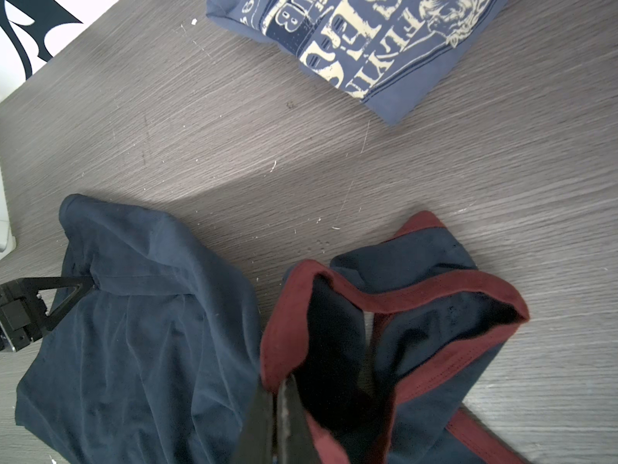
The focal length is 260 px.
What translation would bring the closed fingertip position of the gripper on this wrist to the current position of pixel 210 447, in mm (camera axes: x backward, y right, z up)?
(-152, -85, -148)

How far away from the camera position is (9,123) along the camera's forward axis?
45.2 centimetres

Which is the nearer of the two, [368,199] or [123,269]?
[368,199]

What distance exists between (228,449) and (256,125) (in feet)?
1.014

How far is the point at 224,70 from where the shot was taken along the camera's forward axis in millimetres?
294

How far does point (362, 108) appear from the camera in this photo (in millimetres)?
245

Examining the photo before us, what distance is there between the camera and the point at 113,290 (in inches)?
12.09

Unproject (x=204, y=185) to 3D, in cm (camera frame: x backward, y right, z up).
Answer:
(-29.8, -12.6, 5.1)

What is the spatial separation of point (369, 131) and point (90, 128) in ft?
1.386

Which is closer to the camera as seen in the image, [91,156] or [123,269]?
[123,269]

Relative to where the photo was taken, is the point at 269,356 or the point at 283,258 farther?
the point at 283,258

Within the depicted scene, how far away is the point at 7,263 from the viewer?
436mm

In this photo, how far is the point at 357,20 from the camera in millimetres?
204

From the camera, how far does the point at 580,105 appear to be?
201 millimetres

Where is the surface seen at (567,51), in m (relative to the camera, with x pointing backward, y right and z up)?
(-0.205, 0.178, 0.118)

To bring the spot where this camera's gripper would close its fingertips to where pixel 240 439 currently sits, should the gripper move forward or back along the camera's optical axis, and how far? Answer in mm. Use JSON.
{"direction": "back", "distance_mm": 24}

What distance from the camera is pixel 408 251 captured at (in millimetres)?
218

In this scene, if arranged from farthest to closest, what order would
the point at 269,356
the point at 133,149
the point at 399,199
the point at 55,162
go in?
the point at 55,162 > the point at 133,149 > the point at 399,199 > the point at 269,356

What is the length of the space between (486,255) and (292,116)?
20.4 centimetres

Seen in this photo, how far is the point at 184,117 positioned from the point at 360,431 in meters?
0.359

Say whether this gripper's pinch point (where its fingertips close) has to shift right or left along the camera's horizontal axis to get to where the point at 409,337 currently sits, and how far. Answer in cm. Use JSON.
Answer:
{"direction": "right", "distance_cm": 8.9}

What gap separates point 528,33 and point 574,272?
0.537ft

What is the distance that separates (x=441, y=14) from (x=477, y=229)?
14.9cm

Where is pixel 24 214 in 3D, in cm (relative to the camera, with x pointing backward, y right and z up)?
(-42.5, -53.0, 3.2)

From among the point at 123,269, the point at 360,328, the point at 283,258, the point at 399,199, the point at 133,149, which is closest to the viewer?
the point at 360,328

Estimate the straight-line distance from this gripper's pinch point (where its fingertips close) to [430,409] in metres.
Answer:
0.168

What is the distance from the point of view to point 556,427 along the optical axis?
19.9cm
